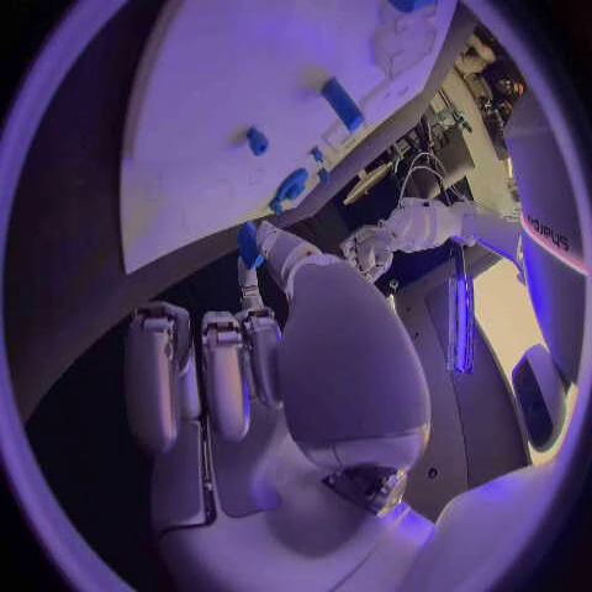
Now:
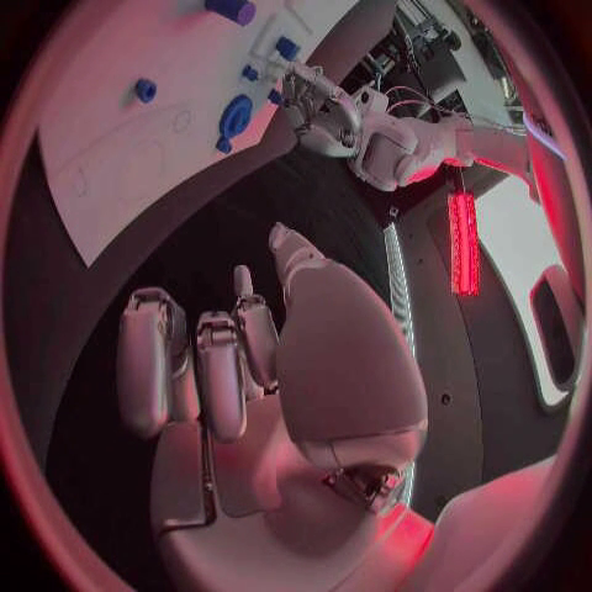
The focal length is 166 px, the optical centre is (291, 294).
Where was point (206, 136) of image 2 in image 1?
[266, 194]
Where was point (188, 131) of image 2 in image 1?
[256, 186]
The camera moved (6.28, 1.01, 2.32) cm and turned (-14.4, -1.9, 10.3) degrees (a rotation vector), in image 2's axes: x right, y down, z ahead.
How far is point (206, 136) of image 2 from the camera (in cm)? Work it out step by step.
Match in image 1: (266, 194)
Lens distortion: too large to triangulate
Depth by eye ≈ 17.6 cm
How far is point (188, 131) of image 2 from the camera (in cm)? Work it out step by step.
Match in image 1: (256, 186)
Lens distortion: too large to triangulate
Depth by eye ≈ 14.0 cm
